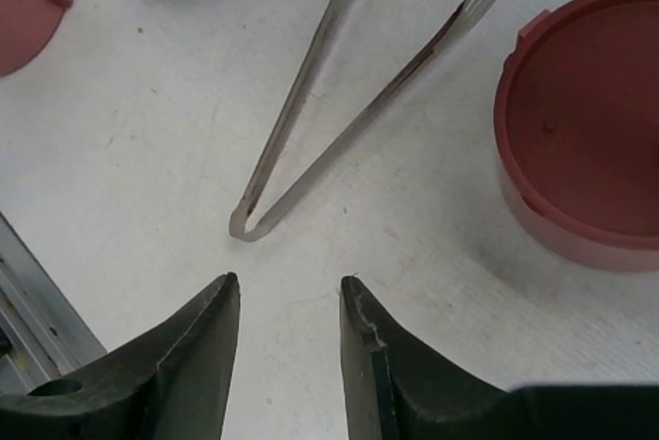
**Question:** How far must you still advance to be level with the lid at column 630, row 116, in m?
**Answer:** 0.144

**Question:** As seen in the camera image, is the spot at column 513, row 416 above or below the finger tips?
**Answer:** below

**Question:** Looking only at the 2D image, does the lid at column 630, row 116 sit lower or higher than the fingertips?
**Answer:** higher

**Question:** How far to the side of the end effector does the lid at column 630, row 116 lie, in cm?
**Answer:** right: 17.0

